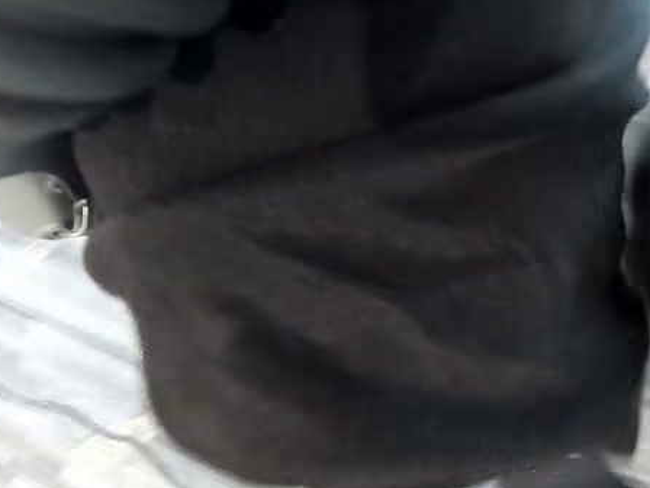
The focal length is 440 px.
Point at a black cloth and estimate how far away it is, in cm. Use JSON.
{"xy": [356, 238], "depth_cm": 7.3}
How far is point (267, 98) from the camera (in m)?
0.068
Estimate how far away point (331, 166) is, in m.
0.069
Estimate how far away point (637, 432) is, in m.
0.096
